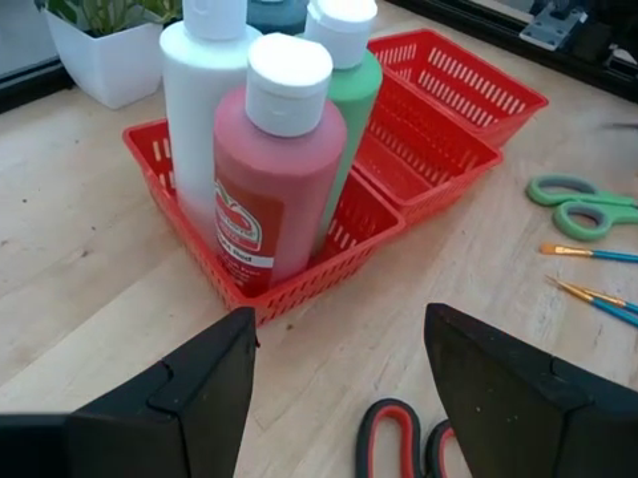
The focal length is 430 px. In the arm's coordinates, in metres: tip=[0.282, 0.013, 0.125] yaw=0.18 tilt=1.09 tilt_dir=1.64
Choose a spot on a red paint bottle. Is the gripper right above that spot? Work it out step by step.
Red paint bottle: at (281, 130)
Going straight down, the gripper lands at: (261, 465)
Offset right in the picture ≈ -0.017 m (as if seen from straight overhead; perspective puts the point's pixel right of the landing spot)
Offset up in the picture ≈ 0.070 m
Picture right, in the arm's axes = (cos(yaw), sin(yaw)) = (cos(0.18), sin(0.18)) = (0.984, 0.179)
Picture up, in the arm's axes = (-sin(yaw), cos(yaw)) = (-0.179, 0.984)
Move = offset right × picture right + offset up × picture up = -0.017 × (0.984, 0.179) + 0.070 × (-0.179, 0.984) = (-0.029, 0.066) m
Target = tip + move = (0.282, 0.013) + (-0.029, 0.066) = (0.253, 0.079) m
Distance to move = √((-0.029)² + 0.066²) = 0.072 m
Lined up (within 0.02 m)? 0.072 ≥ 0.02, so no
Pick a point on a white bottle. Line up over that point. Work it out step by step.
White bottle: at (206, 41)
Going straight down, the gripper lands at: (261, 465)
Offset right in the picture ≈ -0.050 m
Offset up in the picture ≈ 0.126 m
Picture right, in the arm's axes = (cos(yaw), sin(yaw)) = (cos(0.18), sin(0.18)) = (0.984, 0.179)
Picture up, in the arm's axes = (-sin(yaw), cos(yaw)) = (-0.179, 0.984)
Move = offset right × picture right + offset up × picture up = -0.050 × (0.984, 0.179) + 0.126 × (-0.179, 0.984) = (-0.072, 0.115) m
Target = tip + move = (0.282, 0.013) + (-0.072, 0.115) = (0.210, 0.128) m
Distance to move = √((-0.072)² + 0.115²) = 0.136 m
Lined up already (within 0.02 m)? 0.136 ≥ 0.02, so no
